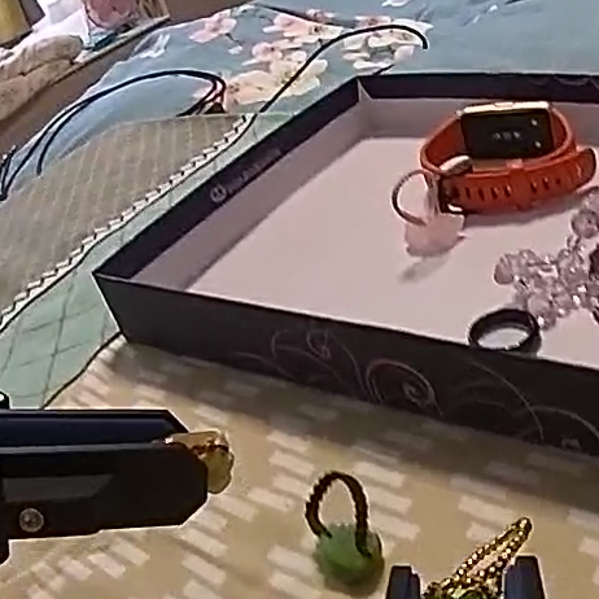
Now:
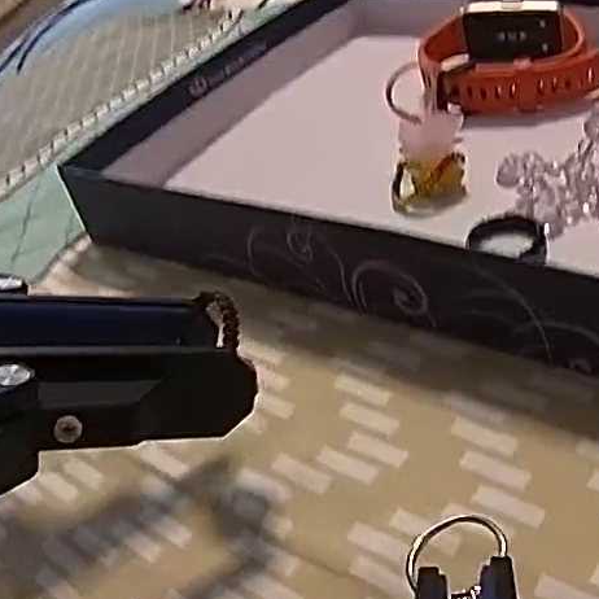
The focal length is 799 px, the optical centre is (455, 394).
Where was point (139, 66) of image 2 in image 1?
[160, 168]
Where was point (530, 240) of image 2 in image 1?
[526, 332]
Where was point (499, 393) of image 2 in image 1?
[500, 472]
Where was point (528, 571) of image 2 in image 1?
out of view
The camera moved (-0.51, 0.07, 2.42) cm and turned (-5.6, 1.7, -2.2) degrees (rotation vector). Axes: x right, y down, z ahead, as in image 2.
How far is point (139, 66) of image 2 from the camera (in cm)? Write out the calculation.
In image 1: (160, 168)
Lens distortion: too large to triangulate
Depth by eye ≈ 39.8 cm
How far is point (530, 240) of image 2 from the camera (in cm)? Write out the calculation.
In image 1: (526, 332)
Lens distortion: small
With the camera's turn undone = (526, 332) rotated by (5.6, -1.7, 2.2) degrees = (507, 255)
Shift in x = 507 − 530 = -23 px
Pixels from centre = 507 − 455 = 52 px
Depth = (focal length × move right − pixels from centre × move ahead) ÷ shift = (799 × (-0.51) − 52 × 2.42) ÷ (-23) = (-407.49 − 125.84) ÷ (-23) = -533.33 ÷ (-23) = 23.2 cm
